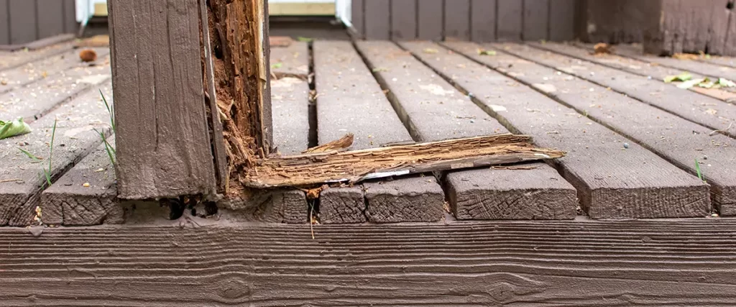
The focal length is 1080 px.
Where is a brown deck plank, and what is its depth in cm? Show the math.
Position in the image: (583, 147)
Edge pixels: (440, 52), (703, 215)
Apparent span = √((703 − 440)² + (215 − 52)²) = 309 px
Physical span ≈ 55.0 cm
Depth = focal length × physical span / apparent span = 1080 × 55.0 / 309 = 192.2 cm
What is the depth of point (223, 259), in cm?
175.9
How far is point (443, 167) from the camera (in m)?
1.84
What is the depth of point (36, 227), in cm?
172.3
